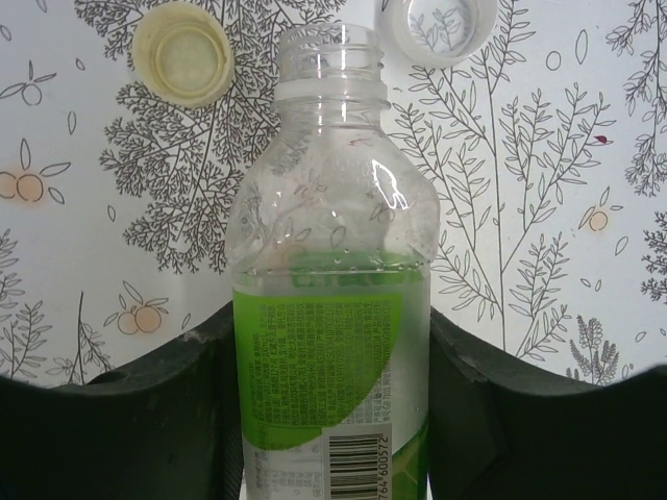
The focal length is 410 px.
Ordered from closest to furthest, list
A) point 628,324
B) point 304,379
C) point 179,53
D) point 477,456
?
1. point 477,456
2. point 304,379
3. point 179,53
4. point 628,324

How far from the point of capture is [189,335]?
0.341 ft

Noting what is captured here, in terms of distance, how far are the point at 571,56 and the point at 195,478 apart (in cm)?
17.6

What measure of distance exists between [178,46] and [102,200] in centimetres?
6.0

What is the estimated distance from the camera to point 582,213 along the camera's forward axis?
0.156m

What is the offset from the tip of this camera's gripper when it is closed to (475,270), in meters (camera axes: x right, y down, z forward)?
(0.055, -0.011, 0.008)

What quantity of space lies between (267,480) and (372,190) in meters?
0.077

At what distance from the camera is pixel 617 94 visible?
0.490ft

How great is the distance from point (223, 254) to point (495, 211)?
10.3 cm

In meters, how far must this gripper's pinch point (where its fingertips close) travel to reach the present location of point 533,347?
0.085

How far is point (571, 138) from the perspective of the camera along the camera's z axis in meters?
0.151

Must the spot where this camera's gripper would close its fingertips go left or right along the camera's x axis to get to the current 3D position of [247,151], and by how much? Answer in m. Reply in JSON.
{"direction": "left", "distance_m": 0.030}

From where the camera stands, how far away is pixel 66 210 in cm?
14.4

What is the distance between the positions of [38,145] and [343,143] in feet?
0.369

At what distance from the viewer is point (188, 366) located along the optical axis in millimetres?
83

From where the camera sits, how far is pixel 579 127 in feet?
0.494

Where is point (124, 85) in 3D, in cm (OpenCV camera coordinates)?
(-7.0, -5.7, 13.9)

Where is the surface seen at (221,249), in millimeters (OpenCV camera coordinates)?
(-40, -1, 150)

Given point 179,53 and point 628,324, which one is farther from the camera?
point 628,324

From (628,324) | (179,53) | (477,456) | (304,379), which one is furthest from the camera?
(628,324)

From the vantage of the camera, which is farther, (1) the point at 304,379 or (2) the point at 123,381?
(1) the point at 304,379

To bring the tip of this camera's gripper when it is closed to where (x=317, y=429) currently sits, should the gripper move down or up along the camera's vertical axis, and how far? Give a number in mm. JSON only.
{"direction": "down", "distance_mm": 24}

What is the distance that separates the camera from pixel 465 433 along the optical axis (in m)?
0.077

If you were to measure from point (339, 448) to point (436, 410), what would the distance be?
0.026m

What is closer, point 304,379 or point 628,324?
point 304,379

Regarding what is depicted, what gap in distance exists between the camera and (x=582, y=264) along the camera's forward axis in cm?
16.0

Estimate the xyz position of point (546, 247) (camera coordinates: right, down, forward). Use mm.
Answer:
(84, -1, 158)
